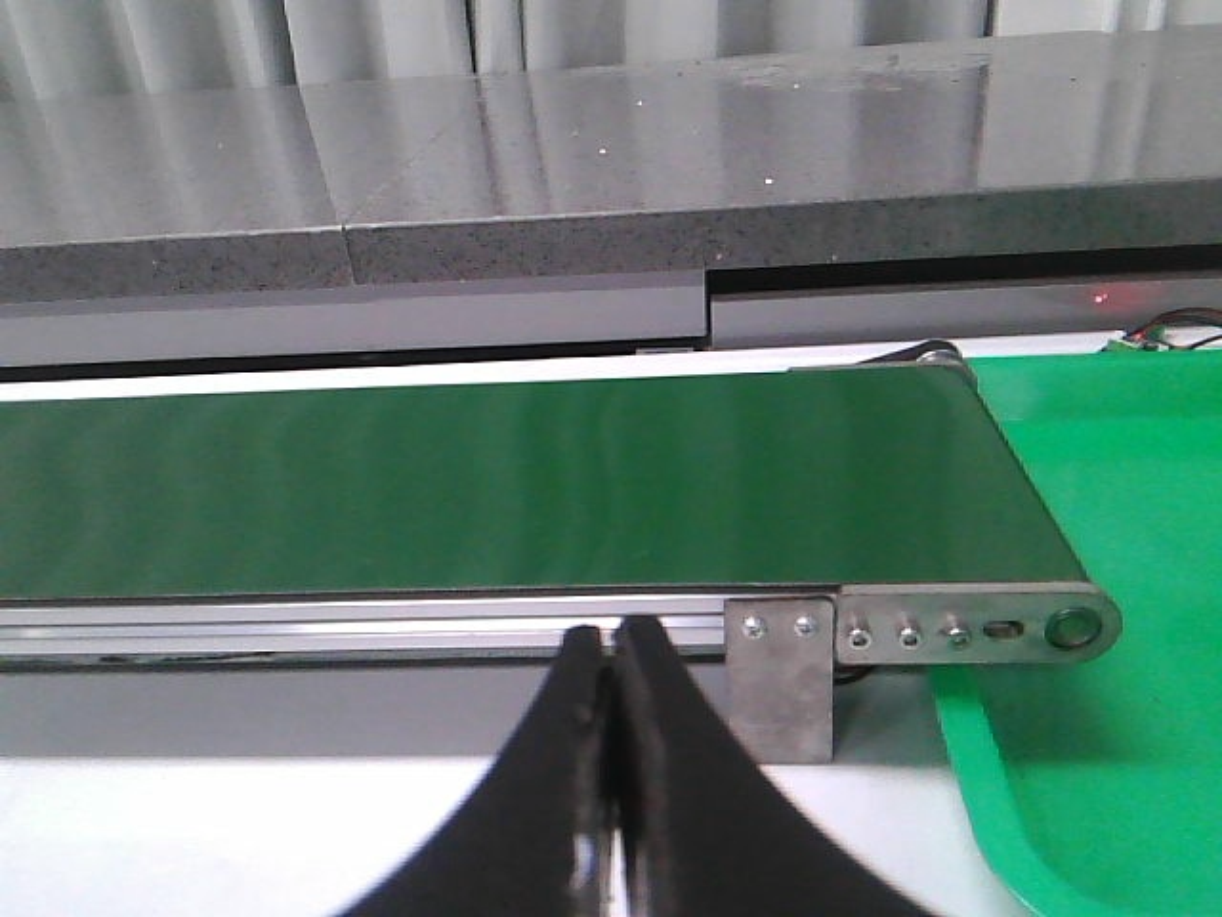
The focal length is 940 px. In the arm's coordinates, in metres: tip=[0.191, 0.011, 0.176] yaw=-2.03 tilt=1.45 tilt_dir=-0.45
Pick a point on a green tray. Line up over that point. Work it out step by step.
Green tray: pixel (1089, 765)
Spot straight below the gripper: below the picture
Gap right in the picture ~ 0.142 m
Gap up in the picture ~ 0.135 m
Picture right, in the arm's axes = (cos(yaw), sin(yaw)) = (cos(-2.03), sin(-2.03)) = (-0.443, -0.896)
Picture up, in the arm's axes = (-sin(yaw), cos(yaw)) = (0.896, -0.443)
Move = gap right * picture right + gap up * picture up = 0.142 * (-0.443, -0.896) + 0.135 * (0.896, -0.443) = (0.058, -0.187) m
Target = tip + move = (0.191, 0.011) + (0.058, -0.187) = (0.249, -0.176) m
Length of the move = sqrt(0.058**2 + (-0.187)**2) = 0.196 m
Already lined up (within 0.02 m)? 0.196 >= 0.02, so no
